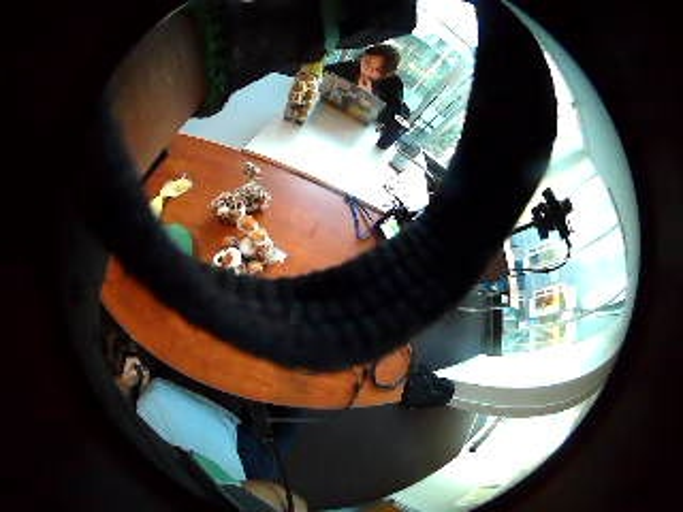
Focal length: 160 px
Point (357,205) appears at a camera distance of 53.1cm.
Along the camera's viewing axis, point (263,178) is 41.7cm out.
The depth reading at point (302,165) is 47.0cm.
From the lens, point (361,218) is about 52.3cm away.
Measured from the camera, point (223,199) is 29.3cm away.
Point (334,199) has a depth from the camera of 49.9cm.
